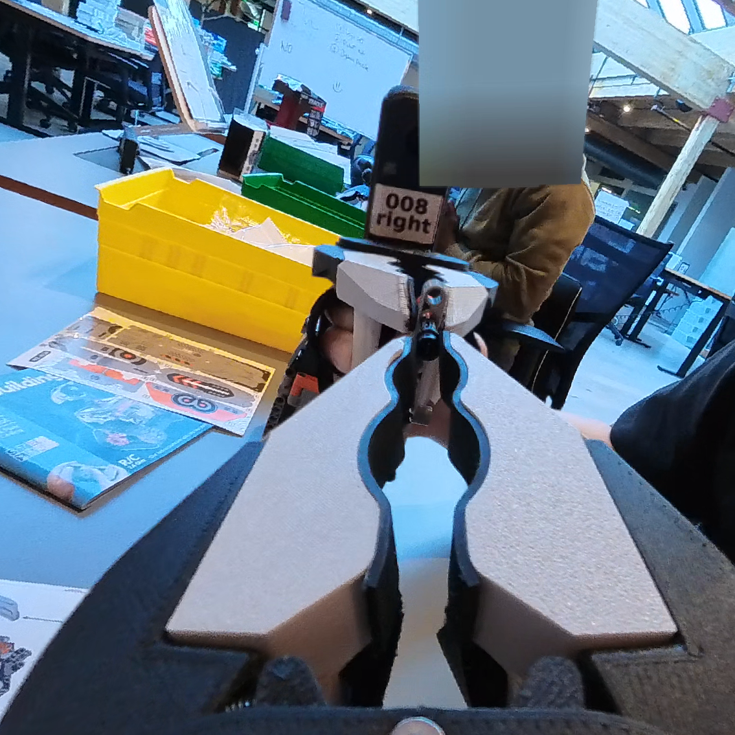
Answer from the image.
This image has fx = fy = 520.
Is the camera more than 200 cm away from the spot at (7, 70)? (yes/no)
yes
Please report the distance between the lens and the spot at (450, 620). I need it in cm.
~31.7 cm
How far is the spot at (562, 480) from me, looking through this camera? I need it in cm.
~8.2 cm
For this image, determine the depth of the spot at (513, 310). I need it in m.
~1.206 m
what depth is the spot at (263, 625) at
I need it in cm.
~6.6 cm
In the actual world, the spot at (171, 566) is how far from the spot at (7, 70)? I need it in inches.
~250.3 in
